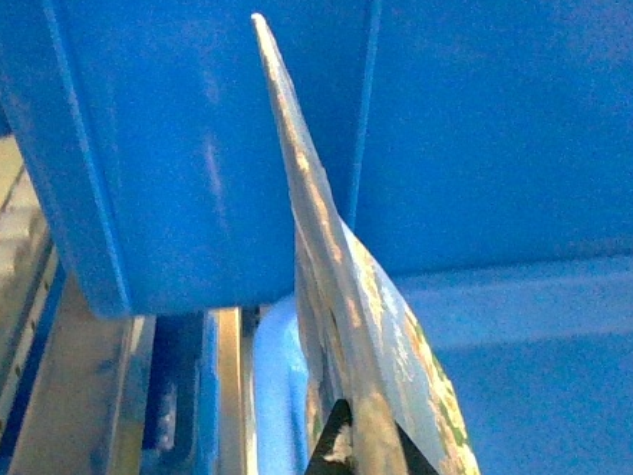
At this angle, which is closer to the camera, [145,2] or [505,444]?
[145,2]

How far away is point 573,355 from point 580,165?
0.090 meters

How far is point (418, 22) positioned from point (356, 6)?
0.89 inches

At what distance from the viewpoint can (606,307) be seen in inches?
11.25

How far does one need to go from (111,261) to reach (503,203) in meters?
0.172

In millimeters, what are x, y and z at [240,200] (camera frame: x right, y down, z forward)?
(-31, -15, 235)

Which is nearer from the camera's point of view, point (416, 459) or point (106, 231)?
point (416, 459)

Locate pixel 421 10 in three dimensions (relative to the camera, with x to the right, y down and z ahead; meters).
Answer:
(0.034, -0.074, 0.198)

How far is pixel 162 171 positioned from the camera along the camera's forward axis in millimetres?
222

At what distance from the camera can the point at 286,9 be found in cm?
18.8

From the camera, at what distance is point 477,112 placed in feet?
0.748

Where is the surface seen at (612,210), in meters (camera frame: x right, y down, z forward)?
(0.138, -0.012, 0.275)

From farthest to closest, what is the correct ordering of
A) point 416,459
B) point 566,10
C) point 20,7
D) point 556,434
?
1. point 556,434
2. point 566,10
3. point 20,7
4. point 416,459

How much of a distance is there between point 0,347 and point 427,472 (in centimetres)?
30.3

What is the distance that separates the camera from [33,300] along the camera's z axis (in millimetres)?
358

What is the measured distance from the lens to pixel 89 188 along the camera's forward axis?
0.220 meters

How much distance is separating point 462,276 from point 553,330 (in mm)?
55

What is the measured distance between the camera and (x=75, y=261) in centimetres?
23.8

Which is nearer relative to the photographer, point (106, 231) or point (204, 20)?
point (204, 20)

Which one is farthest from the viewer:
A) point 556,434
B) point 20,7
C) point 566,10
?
point 556,434

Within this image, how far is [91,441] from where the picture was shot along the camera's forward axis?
0.229m

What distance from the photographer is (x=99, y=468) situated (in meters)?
0.220

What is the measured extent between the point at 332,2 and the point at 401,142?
62mm
